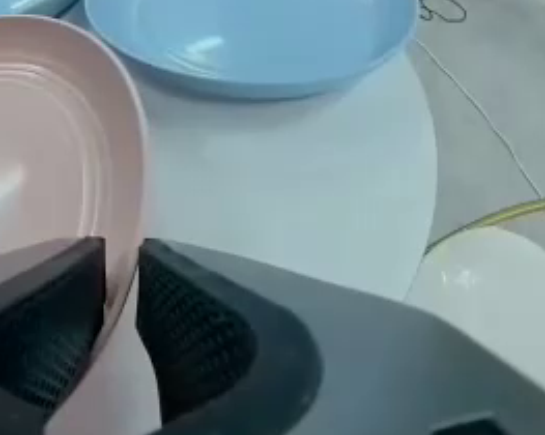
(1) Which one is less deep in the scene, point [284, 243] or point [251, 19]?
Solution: point [284, 243]
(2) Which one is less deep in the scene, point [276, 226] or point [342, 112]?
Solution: point [276, 226]
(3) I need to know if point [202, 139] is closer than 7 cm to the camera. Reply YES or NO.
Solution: NO
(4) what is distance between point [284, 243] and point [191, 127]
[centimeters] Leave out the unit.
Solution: 8.1
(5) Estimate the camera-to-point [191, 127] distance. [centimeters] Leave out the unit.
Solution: 17.6
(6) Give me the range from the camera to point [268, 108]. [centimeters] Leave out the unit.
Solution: 18.7
